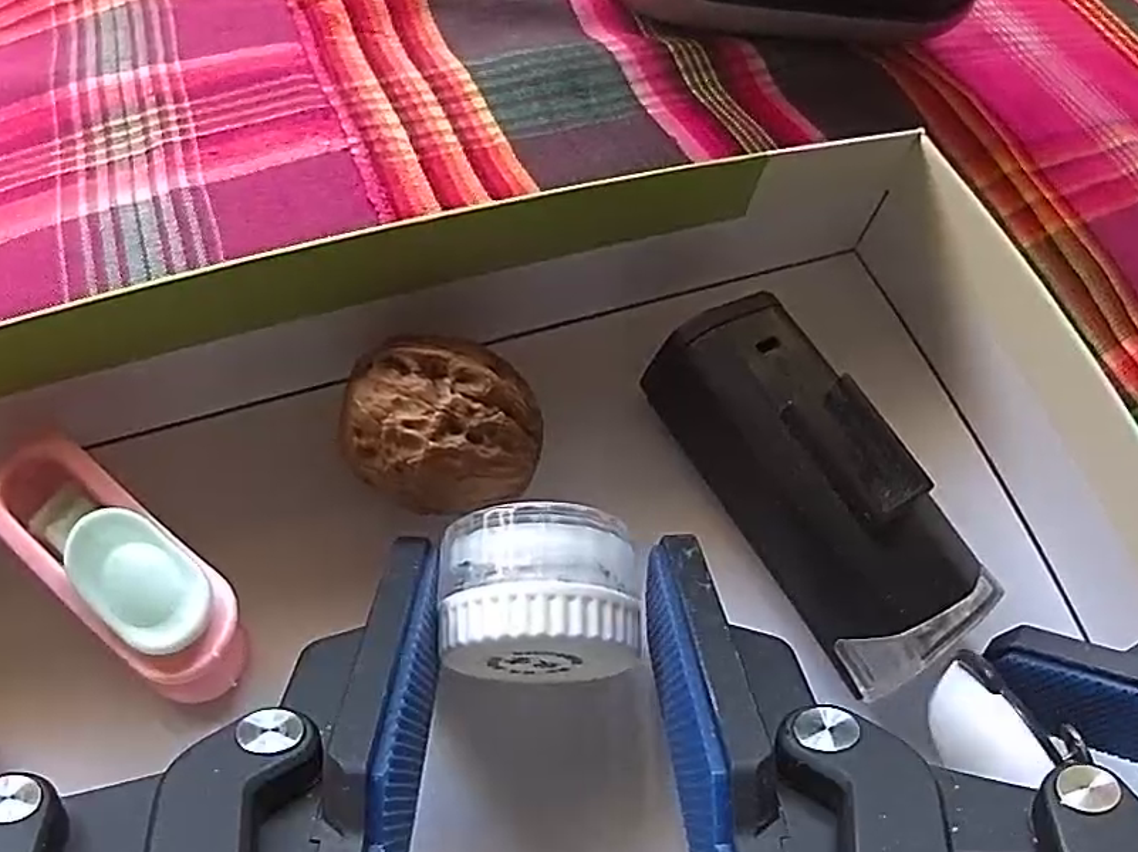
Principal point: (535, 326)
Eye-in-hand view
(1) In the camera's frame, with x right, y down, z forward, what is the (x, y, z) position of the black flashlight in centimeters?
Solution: (4.0, 2.1, 12.3)
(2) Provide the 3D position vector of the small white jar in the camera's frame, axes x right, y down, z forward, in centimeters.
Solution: (0.0, 3.1, 10.3)
